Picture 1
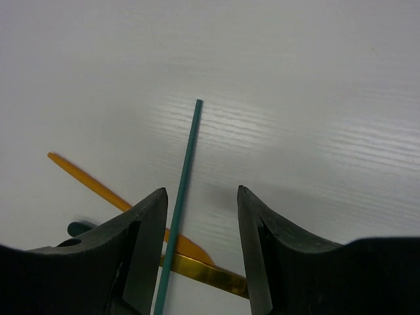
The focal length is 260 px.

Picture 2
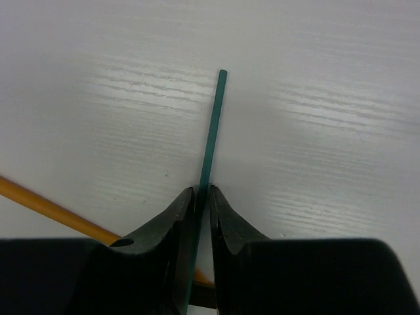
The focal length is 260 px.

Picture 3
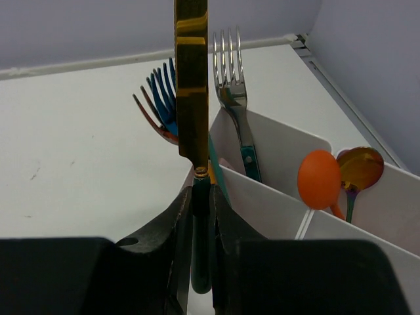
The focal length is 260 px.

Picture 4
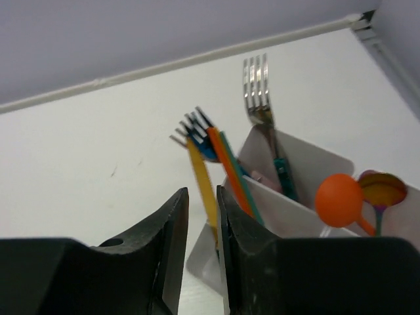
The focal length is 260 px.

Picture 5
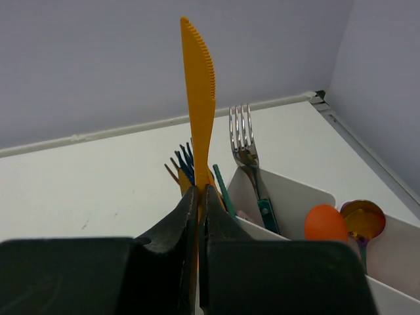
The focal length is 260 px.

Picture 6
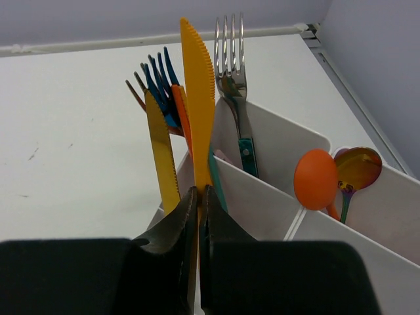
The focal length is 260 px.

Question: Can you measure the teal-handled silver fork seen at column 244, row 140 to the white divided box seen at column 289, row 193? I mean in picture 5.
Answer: About 6.5 centimeters.

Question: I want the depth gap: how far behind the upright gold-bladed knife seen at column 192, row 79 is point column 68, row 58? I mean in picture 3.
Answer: About 32.4 centimeters.

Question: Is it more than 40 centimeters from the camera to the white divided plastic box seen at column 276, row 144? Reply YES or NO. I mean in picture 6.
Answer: NO.

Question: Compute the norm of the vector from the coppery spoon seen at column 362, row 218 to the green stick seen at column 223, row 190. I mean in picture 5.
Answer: About 11.4 centimeters.

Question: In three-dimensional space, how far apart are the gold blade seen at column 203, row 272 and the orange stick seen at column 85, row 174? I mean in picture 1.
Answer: About 13.4 centimeters.

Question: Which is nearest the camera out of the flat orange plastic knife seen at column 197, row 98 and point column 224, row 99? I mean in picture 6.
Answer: The flat orange plastic knife seen at column 197, row 98.

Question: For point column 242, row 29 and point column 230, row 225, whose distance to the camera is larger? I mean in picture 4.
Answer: Point column 242, row 29.

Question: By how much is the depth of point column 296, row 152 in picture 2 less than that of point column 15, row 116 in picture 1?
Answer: 10.7 centimeters.

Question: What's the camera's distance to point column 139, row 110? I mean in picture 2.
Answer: About 14.2 centimeters.

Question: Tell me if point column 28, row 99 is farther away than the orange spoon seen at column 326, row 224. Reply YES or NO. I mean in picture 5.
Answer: YES.

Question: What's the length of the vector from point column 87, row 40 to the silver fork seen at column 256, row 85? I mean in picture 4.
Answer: About 37.1 centimeters.

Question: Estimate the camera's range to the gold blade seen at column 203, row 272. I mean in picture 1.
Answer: About 20.6 centimeters.

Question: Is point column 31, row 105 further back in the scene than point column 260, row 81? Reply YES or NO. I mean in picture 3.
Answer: NO.

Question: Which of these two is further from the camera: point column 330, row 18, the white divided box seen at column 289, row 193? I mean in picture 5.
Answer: Point column 330, row 18.

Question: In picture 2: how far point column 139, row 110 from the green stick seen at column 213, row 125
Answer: About 4.1 centimeters.

